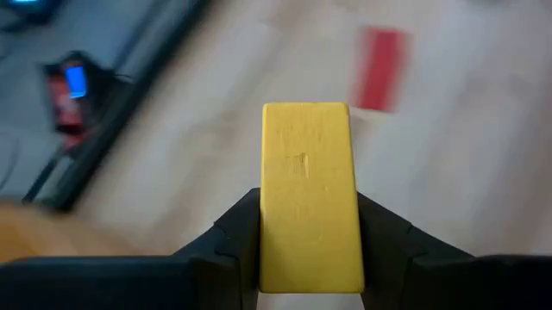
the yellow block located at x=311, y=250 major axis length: 61 millimeters
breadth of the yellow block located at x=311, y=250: 31 millimeters
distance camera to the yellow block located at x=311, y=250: 85 millimeters
